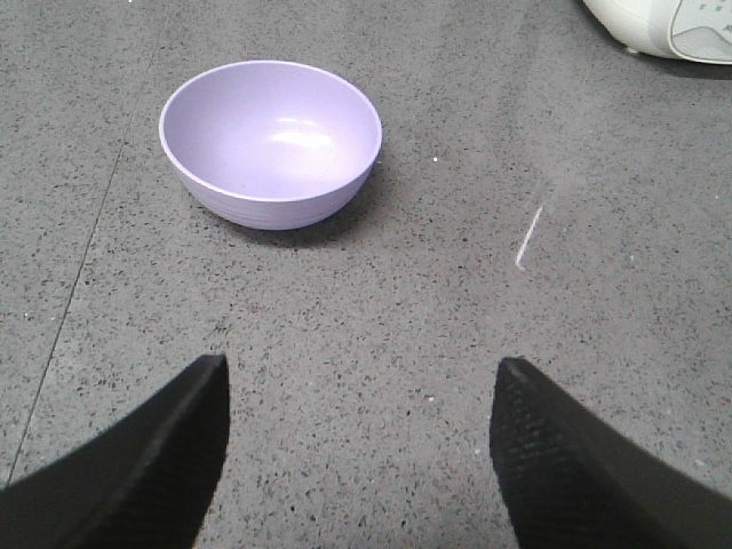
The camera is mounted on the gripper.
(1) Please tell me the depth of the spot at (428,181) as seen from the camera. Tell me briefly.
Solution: About 0.419 meters from the camera.
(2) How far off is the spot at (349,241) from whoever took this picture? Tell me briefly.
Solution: 0.372 meters from the camera.
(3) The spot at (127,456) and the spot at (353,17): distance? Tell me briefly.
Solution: About 0.549 meters, straight-line.
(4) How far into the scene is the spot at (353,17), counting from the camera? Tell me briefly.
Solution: Somewhere near 0.560 meters.
